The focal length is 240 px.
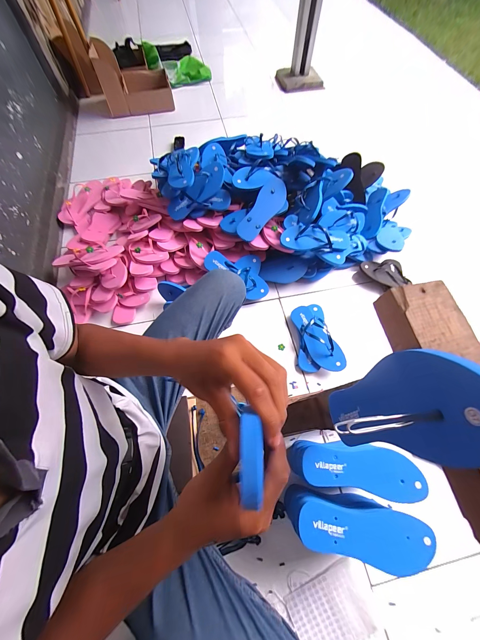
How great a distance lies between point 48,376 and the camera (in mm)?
229

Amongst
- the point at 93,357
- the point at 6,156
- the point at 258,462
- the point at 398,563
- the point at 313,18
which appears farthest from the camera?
the point at 313,18

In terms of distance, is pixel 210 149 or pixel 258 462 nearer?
pixel 258 462

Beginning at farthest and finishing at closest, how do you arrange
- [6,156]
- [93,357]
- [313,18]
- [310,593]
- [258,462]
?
1. [313,18]
2. [6,156]
3. [310,593]
4. [93,357]
5. [258,462]

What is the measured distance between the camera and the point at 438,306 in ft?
0.748

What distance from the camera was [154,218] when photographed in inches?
34.02

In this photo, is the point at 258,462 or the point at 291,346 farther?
the point at 291,346

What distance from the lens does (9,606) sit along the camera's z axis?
16.9 cm

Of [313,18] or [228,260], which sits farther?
[313,18]

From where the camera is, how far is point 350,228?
0.880 meters

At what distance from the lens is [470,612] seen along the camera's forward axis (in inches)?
21.34

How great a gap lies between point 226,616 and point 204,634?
3.3cm

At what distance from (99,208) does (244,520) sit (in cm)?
114.9

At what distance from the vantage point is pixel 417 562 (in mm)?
417

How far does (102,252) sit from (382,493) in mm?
989

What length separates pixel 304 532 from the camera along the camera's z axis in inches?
17.27

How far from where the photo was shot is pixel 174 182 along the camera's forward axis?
779 mm

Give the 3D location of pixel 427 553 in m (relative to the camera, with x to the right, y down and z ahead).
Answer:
(0.331, 0.412, 0.425)

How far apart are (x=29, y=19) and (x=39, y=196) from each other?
87.4 cm

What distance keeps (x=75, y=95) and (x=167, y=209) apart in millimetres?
1166

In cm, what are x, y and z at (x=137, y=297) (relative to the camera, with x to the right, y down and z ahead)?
(-34.7, -7.6, 81.8)

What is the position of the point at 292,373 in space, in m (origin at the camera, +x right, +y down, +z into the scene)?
(0.164, 0.170, 0.762)

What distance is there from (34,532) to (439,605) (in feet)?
2.826
